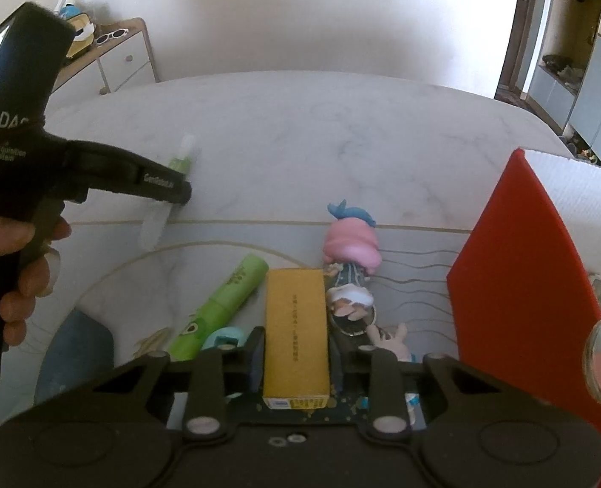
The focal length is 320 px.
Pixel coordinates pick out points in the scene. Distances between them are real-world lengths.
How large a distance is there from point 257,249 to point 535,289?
168 millimetres

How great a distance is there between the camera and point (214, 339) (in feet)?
0.513

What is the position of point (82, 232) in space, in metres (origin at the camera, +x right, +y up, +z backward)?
(-0.193, 0.013, -0.232)

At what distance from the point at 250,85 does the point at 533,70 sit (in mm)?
2767

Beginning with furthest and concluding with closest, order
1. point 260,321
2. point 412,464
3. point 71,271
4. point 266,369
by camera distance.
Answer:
1. point 71,271
2. point 260,321
3. point 266,369
4. point 412,464

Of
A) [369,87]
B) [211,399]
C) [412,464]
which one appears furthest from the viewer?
[369,87]

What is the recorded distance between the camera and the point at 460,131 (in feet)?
1.007

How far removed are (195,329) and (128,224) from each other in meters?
0.128

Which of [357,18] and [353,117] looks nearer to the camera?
[353,117]

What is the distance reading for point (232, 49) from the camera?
89.7 centimetres

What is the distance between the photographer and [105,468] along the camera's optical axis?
1.42 inches

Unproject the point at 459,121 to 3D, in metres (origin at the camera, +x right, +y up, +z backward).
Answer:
(0.187, 0.147, -0.321)

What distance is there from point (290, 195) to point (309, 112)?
0.134 metres

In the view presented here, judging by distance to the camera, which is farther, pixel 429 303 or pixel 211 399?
pixel 429 303

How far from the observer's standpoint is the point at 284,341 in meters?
0.128

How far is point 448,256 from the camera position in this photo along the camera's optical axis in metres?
0.206

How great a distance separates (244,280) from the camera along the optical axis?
0.183 m

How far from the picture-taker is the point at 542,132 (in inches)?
12.87

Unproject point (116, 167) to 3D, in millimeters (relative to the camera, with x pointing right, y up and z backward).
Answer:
(-77, 33, -114)

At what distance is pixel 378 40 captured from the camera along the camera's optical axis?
2.790 ft

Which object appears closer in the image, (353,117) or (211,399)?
(211,399)

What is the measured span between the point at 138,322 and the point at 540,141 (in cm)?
47.5

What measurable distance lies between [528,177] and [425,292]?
10.5cm
